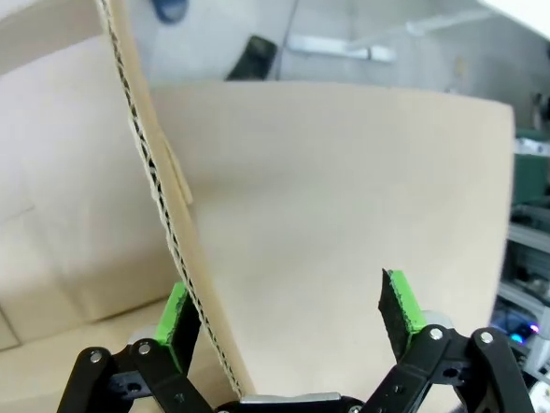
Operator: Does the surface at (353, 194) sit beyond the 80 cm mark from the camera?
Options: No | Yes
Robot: No
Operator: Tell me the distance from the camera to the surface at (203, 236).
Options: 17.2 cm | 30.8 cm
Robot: 30.8 cm
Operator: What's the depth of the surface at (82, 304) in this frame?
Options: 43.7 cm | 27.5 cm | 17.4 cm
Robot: 27.5 cm
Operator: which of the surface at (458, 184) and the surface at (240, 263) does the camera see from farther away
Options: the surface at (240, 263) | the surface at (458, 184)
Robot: the surface at (458, 184)
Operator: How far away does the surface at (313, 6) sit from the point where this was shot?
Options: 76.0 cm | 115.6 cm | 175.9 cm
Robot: 115.6 cm
